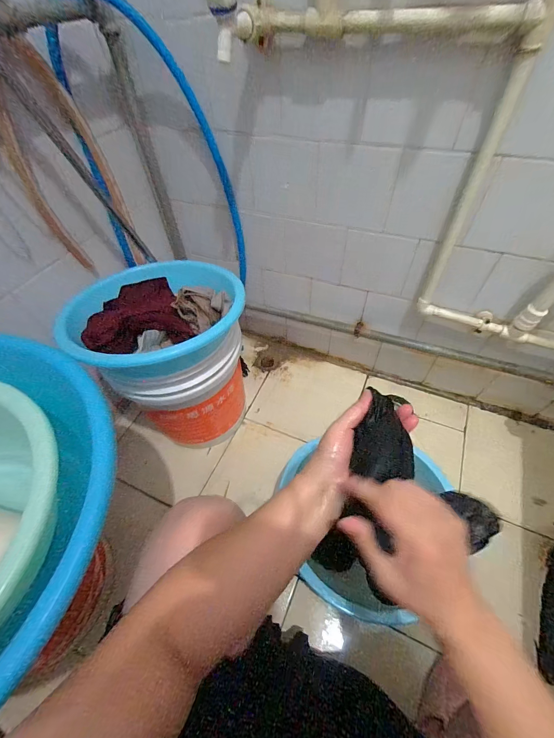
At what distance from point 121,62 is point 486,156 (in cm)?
66.8

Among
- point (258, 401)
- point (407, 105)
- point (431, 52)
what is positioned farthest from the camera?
point (258, 401)

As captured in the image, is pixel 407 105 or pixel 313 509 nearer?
pixel 313 509

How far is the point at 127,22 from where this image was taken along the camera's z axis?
1.640 feet

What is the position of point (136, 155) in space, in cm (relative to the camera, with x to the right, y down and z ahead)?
(-32.9, -50.1, 70.7)

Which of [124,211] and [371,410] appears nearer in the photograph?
[371,410]

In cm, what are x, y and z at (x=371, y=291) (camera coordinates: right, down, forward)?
(23.8, -19.4, 75.5)

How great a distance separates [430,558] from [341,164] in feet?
2.093

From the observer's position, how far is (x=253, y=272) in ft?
2.804

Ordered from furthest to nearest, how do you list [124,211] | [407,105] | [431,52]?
1. [124,211]
2. [407,105]
3. [431,52]

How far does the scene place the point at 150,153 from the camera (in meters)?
0.683

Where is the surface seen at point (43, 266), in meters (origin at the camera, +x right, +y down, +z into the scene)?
(-0.493, -0.215, 0.633)

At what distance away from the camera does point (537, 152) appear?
0.454m

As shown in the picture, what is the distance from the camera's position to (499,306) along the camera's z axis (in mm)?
647

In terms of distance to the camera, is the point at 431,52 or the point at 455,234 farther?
the point at 455,234

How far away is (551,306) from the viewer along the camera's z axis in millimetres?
561

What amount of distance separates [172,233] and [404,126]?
60.3cm

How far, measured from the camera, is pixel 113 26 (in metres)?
0.522

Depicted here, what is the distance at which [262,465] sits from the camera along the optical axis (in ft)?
2.720

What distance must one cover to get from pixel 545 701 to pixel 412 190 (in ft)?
2.186

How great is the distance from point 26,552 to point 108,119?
0.792m

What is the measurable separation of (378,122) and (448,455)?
30.44 inches

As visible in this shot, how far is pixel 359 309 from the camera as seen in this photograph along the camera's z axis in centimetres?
80.8
